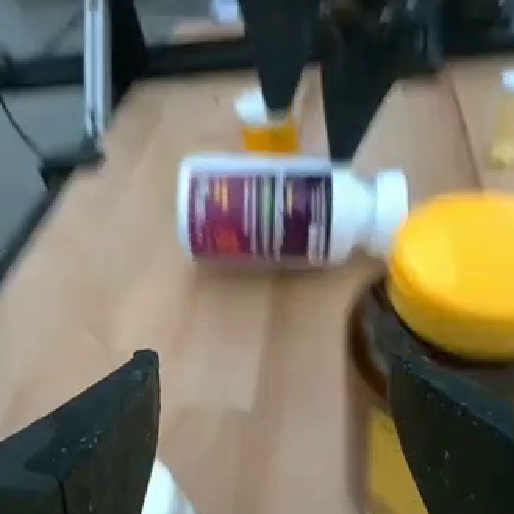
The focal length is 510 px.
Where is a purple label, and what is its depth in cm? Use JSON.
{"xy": [260, 213], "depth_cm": 27.5}
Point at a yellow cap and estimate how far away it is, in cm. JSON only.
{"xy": [489, 281], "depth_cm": 11.9}
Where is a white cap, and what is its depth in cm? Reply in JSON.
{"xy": [396, 197], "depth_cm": 27.9}
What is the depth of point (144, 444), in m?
0.091
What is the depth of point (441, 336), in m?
0.123
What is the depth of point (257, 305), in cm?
31.1
